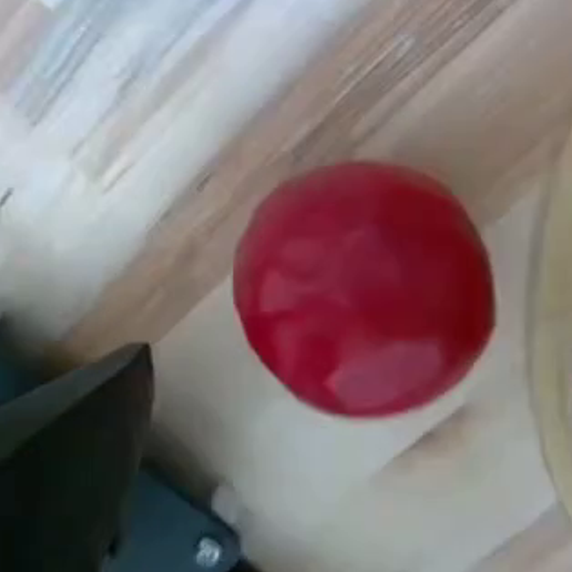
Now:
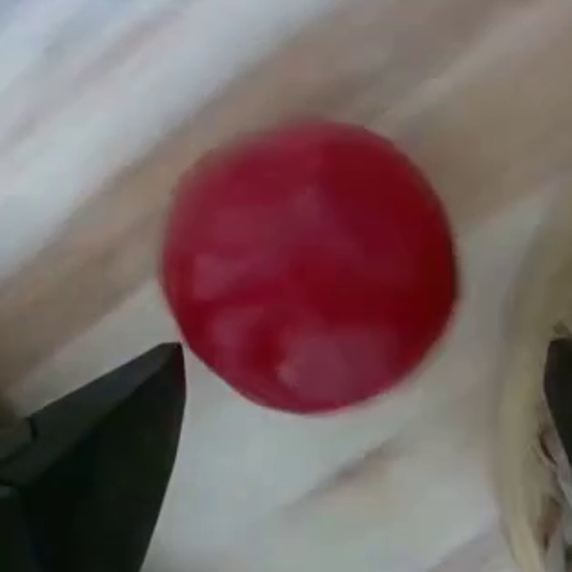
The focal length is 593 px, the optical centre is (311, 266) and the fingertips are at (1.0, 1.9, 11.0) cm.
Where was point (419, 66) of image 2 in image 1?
[432, 60]
